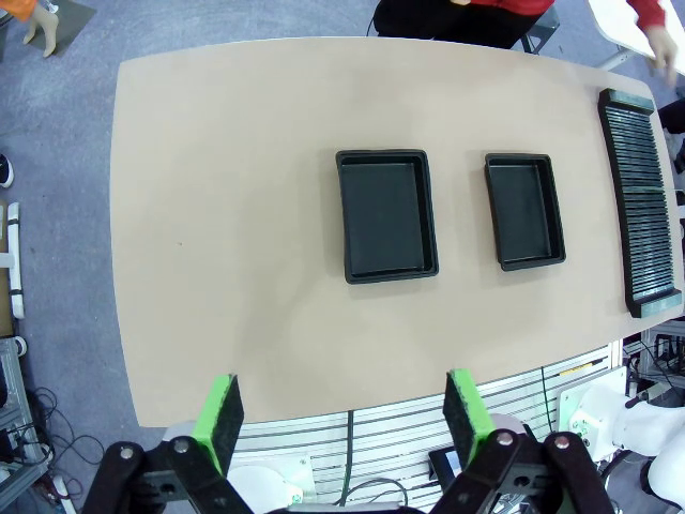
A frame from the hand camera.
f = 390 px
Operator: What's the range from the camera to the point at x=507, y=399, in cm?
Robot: 74.1 centimeters
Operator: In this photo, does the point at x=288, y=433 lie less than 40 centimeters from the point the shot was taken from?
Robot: no
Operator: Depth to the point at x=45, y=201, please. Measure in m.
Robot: 1.257 meters
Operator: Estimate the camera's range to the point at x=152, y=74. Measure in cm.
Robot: 51.9 centimeters
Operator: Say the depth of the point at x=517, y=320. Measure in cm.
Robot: 60.5 centimeters
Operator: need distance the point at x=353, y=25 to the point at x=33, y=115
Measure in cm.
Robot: 149.7 centimeters
